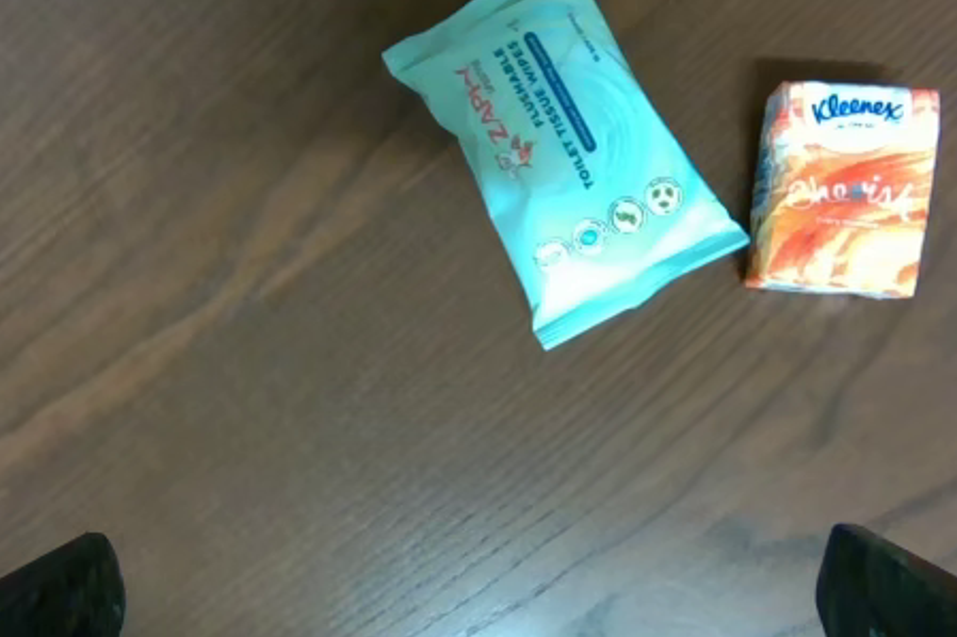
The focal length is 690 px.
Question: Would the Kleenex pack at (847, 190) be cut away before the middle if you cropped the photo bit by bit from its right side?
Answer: Yes.

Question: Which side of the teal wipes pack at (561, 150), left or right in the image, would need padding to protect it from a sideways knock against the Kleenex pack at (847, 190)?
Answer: Right.

